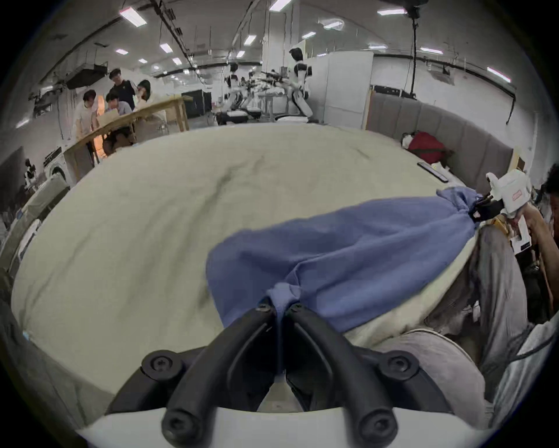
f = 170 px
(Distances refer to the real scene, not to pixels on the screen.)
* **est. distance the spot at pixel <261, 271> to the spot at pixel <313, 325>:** 79 millimeters
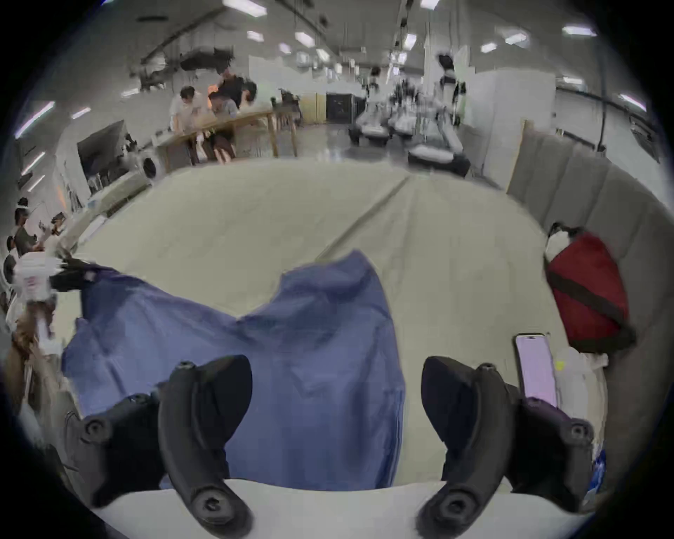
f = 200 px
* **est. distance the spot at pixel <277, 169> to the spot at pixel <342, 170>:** 247 millimeters
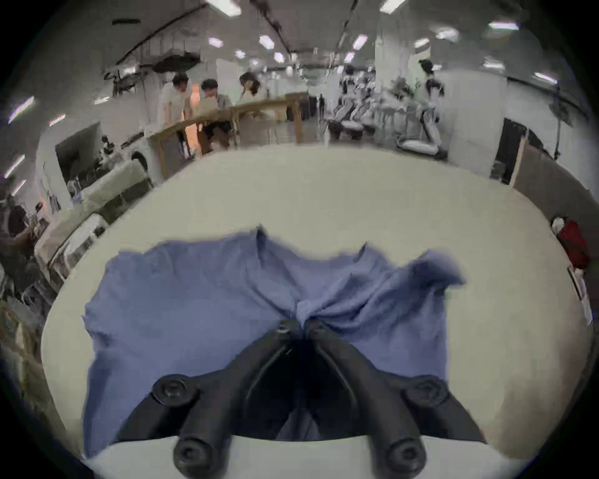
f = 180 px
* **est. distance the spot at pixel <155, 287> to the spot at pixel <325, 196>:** 346 millimeters
